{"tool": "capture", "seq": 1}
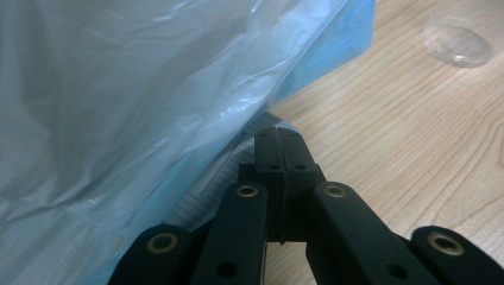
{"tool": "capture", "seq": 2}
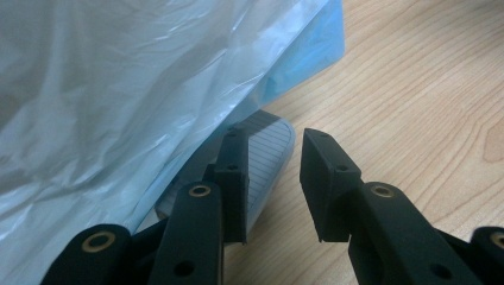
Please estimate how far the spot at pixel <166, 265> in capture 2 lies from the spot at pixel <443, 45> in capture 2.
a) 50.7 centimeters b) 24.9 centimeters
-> b
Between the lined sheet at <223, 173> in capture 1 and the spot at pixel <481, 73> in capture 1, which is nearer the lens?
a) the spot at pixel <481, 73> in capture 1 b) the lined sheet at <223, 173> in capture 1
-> b
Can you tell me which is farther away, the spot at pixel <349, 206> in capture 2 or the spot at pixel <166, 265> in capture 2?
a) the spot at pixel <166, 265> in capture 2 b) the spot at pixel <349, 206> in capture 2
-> b
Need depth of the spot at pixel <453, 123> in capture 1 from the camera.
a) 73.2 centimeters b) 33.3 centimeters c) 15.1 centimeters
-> c
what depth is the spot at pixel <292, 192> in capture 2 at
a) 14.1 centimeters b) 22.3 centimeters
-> a
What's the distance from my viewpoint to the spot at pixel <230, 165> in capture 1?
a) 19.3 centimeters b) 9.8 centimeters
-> b
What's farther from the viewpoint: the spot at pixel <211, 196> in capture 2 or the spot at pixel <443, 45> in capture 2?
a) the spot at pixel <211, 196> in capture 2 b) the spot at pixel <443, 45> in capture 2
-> b
